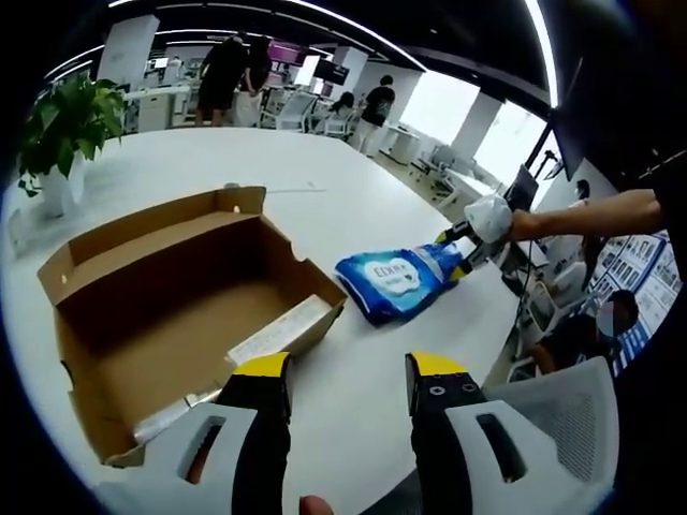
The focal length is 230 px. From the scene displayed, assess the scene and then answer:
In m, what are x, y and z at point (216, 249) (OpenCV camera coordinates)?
(-0.160, -0.008, 0.235)

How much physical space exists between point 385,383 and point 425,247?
29.0 centimetres

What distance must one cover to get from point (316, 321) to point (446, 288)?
34.0cm

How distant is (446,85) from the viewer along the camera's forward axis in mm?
3828

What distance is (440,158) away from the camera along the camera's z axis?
4.005 meters

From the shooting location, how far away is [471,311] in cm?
42.9

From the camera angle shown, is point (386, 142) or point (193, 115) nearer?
point (193, 115)

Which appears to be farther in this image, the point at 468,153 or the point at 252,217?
the point at 468,153

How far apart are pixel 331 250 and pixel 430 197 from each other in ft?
11.110

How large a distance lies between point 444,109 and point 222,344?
18.373 ft

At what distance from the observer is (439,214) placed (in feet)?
2.629

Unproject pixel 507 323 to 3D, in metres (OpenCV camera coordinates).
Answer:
(0.383, 0.166, 0.447)

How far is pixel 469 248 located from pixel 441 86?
17.676 ft

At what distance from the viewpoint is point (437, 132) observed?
4.307m

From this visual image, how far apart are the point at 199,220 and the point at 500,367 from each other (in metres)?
1.859

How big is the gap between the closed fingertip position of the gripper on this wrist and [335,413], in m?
0.148

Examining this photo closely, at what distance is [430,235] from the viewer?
624 millimetres

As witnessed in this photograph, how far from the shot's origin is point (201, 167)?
1.520 ft

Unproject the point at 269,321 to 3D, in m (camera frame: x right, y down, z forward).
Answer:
(-0.101, 0.081, 0.261)

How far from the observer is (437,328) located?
14.08 inches

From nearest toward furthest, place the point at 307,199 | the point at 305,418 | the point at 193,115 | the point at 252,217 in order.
the point at 305,418 → the point at 252,217 → the point at 307,199 → the point at 193,115

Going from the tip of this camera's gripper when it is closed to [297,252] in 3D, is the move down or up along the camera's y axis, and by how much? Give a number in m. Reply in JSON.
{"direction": "up", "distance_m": 0.056}

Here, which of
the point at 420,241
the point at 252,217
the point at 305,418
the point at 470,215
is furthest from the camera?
the point at 420,241

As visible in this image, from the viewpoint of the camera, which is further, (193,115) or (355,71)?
(355,71)

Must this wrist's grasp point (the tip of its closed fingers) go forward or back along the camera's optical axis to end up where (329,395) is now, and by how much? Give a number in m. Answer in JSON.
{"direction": "forward", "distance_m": 0.096}

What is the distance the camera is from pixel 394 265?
383 millimetres

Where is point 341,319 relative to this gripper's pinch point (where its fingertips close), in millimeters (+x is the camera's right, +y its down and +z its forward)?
(-11, 38, 184)
